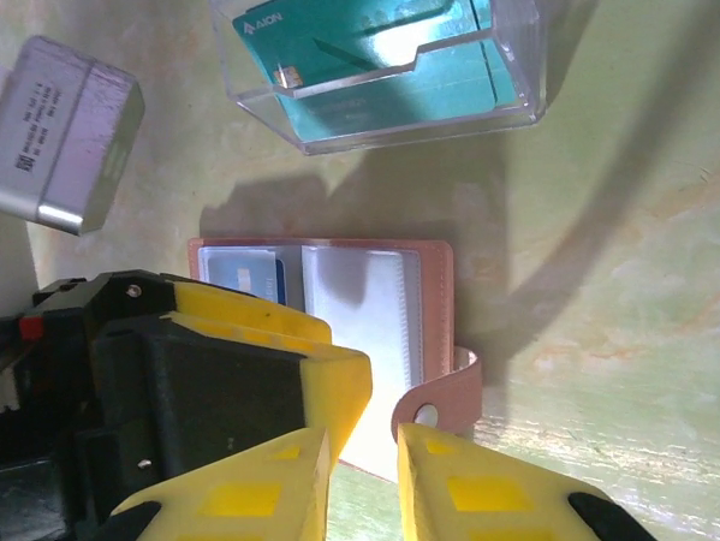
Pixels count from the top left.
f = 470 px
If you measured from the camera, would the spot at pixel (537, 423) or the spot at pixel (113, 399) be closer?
the spot at pixel (113, 399)
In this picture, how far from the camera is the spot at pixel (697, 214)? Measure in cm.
13.8 cm
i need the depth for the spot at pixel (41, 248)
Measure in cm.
37.5 cm
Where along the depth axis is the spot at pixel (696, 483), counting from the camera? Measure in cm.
14.8 cm
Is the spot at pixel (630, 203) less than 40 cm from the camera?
yes
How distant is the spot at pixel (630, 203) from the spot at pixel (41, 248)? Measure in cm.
41.4 cm
